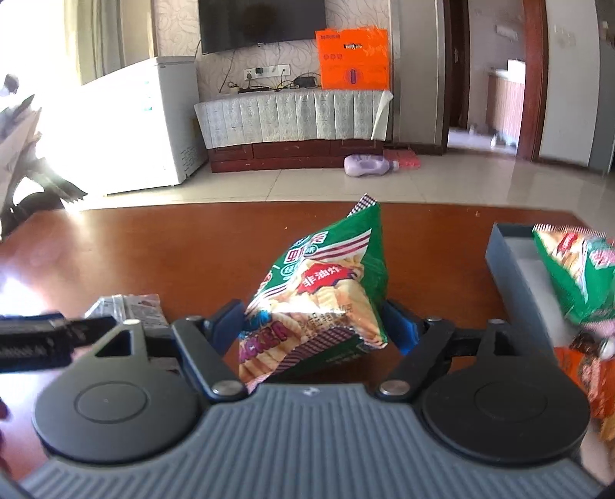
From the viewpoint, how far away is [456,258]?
0.266 metres

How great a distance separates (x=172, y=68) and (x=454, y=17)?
10.222 ft

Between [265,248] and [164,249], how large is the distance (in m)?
0.129

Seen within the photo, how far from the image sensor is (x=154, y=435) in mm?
40

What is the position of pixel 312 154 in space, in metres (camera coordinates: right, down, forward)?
(-0.010, -0.531, 1.798)

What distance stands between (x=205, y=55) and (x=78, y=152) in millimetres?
1277

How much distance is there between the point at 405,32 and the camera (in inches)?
61.44

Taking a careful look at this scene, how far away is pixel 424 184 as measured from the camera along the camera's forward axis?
1556 millimetres

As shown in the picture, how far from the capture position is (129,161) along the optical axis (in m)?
1.637

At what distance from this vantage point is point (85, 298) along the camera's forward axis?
235 mm

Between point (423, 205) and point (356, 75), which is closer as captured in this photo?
point (423, 205)

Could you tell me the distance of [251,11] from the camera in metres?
1.524

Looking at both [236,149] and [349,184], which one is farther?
[236,149]

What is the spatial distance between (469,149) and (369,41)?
1.458 m

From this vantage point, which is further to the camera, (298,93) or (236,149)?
(236,149)

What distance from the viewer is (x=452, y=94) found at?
2.883m

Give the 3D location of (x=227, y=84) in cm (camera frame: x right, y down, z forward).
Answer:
(-67.9, -119.0, 193.0)

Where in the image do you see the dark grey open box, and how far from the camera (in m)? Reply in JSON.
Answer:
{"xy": [507, 257], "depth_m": 0.203}

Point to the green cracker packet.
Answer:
[327,292]
